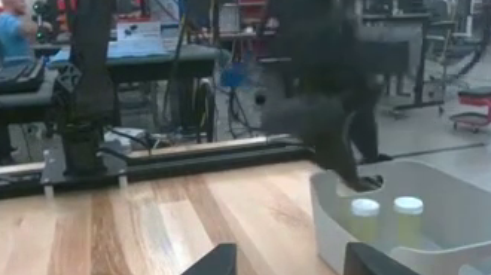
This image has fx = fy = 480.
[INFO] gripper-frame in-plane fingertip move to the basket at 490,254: 16.9 cm to the right; 12.1 cm down
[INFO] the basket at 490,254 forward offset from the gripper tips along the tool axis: 21.5 cm
